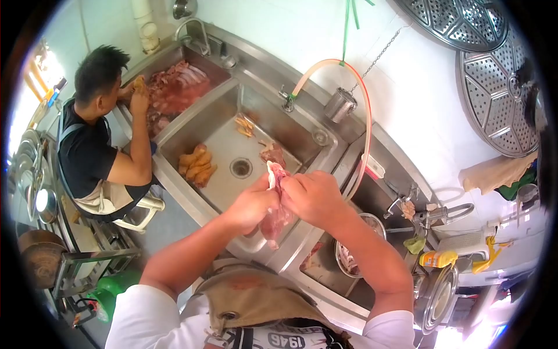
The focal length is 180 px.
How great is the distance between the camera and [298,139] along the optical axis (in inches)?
35.81

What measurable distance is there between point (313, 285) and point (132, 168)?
77.9 cm

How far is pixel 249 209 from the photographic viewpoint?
0.257 metres

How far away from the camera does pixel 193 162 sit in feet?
2.570

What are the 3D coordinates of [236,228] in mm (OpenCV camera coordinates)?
(-67, 90, 258)

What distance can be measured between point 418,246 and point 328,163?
0.656m

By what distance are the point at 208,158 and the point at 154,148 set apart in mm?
316

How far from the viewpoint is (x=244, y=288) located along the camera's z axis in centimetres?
27.1

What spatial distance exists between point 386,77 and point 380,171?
426 mm

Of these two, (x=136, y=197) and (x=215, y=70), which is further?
(x=215, y=70)

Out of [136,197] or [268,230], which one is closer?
[268,230]

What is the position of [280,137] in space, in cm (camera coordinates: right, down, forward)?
(0.4, -17.5, 97.1)

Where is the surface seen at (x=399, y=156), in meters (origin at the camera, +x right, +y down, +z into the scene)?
(0.511, -0.057, 0.643)

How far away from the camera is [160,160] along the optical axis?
1.833 feet

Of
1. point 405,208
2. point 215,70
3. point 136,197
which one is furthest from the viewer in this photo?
point 215,70

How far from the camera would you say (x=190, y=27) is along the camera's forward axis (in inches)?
31.74

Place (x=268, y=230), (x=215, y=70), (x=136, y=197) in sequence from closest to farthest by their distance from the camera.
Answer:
(x=268, y=230) < (x=136, y=197) < (x=215, y=70)

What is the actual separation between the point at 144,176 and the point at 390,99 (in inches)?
36.25

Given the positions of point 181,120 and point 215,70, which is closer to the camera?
point 181,120

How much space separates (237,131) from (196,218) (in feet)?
1.901

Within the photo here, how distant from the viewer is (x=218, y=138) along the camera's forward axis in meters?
0.974

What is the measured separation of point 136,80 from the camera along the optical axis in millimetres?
548

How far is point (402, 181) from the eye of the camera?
2.481ft
